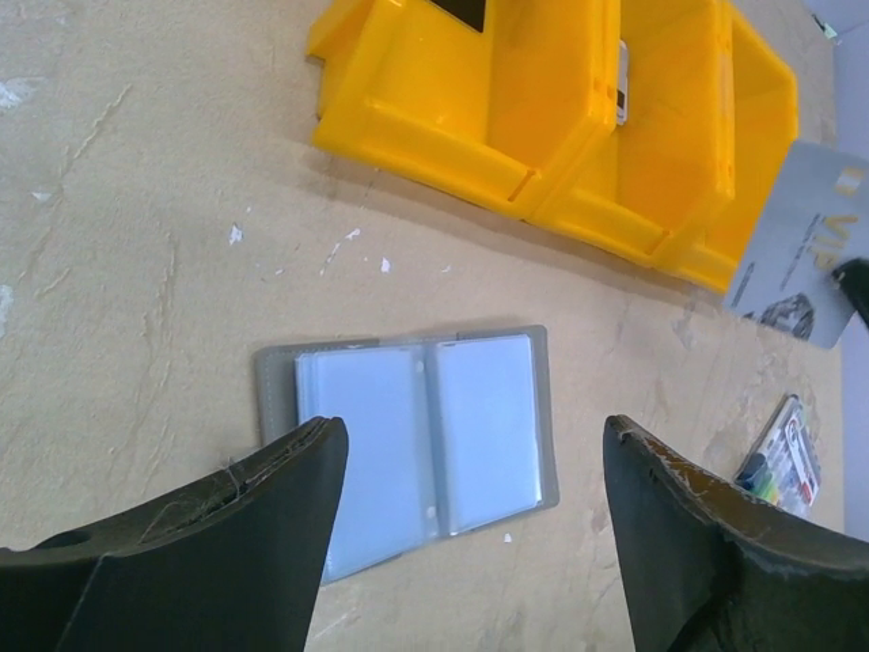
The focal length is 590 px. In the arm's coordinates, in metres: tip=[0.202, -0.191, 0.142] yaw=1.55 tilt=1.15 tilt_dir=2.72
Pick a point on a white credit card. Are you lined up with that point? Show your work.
White credit card: at (843, 197)
Going straight down, the gripper lands at: (274, 428)
Error right in the image ≈ 0.159 m
Error up in the image ≈ 0.094 m
Image right, in the arm's axes = (cos(yaw), sin(yaw)) = (cos(1.55), sin(1.55)) = (0.021, 1.000)
Image up, in the arm's axes = (-sin(yaw), cos(yaw)) = (-1.000, 0.021)
Move = error right × image right + error up × image up = 0.159 × (0.021, 1.000) + 0.094 × (-1.000, 0.021) = (-0.091, 0.161) m
Target = tip + move = (0.202, -0.191) + (-0.091, 0.161) = (0.111, -0.030) m
Length of the move = √((-0.091)² + 0.161²) = 0.185 m
Lined up (within 0.02 m)? 0.185 ≥ 0.02, so no
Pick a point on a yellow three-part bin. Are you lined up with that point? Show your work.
Yellow three-part bin: at (479, 112)
Going straight down, the gripper lands at: (274, 428)
Error right in the image ≈ 0.100 m
Error up in the image ≈ 0.179 m
Image right, in the arm's axes = (cos(yaw), sin(yaw)) = (cos(1.55), sin(1.55)) = (0.021, 1.000)
Image up, in the arm's axes = (-sin(yaw), cos(yaw)) = (-1.000, 0.021)
Move = error right × image right + error up × image up = 0.100 × (0.021, 1.000) + 0.179 × (-1.000, 0.021) = (-0.177, 0.104) m
Target = tip + move = (0.202, -0.191) + (-0.177, 0.104) = (0.025, -0.087) m
Length of the move = √((-0.177)² + 0.104²) = 0.205 m
Lined up (within 0.02 m)? 0.205 ≥ 0.02, so no
